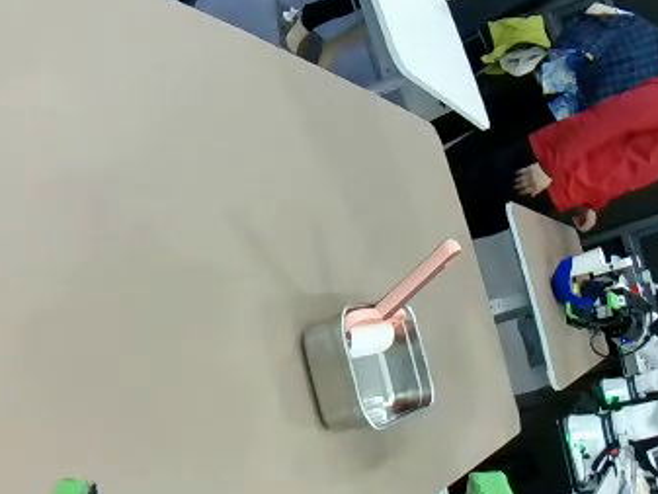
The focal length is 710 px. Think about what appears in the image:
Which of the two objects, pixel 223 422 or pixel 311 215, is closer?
pixel 223 422

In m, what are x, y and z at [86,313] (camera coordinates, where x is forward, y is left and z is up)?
(0.476, 0.169, -0.045)

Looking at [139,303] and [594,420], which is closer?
[139,303]

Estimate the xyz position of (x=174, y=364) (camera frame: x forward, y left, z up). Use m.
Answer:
(0.536, 0.119, -0.090)

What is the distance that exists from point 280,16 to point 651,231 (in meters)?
2.776

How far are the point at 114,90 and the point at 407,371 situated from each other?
1.502 ft

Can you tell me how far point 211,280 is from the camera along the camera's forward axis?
0.610 metres

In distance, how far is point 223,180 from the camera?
674mm

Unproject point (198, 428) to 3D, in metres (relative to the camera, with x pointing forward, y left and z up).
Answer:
(0.535, 0.102, -0.142)

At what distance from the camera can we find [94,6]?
58.4cm

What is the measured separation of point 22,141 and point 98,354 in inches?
6.40

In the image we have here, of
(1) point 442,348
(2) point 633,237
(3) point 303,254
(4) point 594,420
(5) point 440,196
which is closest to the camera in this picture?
(3) point 303,254

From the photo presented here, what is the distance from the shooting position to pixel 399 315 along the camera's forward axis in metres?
0.790

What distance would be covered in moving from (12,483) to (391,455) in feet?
1.616

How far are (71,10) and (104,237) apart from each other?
0.675 feet

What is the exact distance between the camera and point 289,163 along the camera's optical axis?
0.796 metres

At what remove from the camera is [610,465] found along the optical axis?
2.203m

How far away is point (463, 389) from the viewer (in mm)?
1036

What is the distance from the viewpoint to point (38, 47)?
0.509 metres

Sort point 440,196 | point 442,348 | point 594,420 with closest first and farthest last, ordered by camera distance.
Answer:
1. point 442,348
2. point 440,196
3. point 594,420

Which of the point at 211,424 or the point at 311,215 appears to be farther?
the point at 311,215

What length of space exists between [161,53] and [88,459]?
389mm

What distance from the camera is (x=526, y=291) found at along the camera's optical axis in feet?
7.200
